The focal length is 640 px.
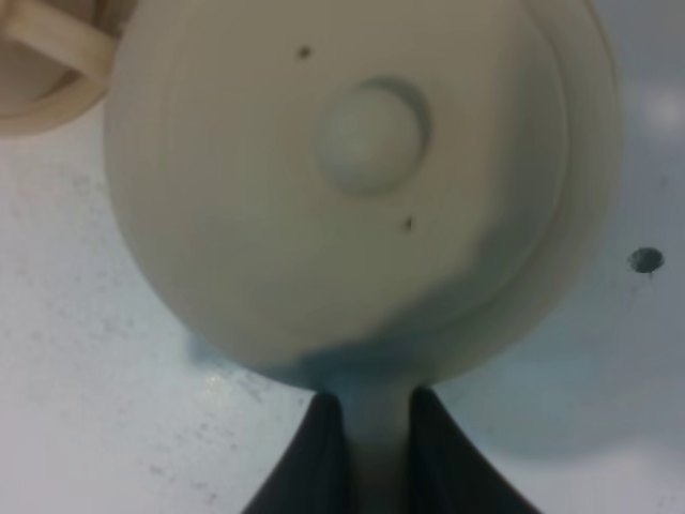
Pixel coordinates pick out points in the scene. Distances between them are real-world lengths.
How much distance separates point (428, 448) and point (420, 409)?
12 millimetres

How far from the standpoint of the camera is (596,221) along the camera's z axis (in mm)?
152

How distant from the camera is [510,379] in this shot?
160mm

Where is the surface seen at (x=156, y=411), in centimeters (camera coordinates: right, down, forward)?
(-4.7, 3.9, 16.6)

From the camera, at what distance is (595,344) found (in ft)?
0.521

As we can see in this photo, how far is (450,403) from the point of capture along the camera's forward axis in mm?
161

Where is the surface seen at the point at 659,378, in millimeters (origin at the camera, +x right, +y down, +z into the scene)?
(78, 29, 159)

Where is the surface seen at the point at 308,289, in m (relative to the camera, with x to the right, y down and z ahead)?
(-0.007, 0.007, 0.143)

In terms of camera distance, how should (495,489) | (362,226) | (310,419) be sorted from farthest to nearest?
(362,226) → (310,419) → (495,489)

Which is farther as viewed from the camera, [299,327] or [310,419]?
[299,327]

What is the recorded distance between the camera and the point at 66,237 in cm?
16.4

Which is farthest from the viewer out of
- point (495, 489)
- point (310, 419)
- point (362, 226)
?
point (362, 226)

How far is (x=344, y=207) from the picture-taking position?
14.2 cm

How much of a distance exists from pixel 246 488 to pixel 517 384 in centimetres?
7.3

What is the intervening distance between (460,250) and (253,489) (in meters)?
0.081

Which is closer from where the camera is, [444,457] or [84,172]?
[444,457]

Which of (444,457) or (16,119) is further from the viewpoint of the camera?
(16,119)

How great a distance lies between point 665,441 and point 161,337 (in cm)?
12.7

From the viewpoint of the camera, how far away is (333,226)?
14.3cm

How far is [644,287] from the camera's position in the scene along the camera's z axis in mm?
158

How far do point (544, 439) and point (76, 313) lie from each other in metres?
0.122

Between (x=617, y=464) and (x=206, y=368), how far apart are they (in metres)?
0.105

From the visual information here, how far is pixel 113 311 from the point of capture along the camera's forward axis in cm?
16.5
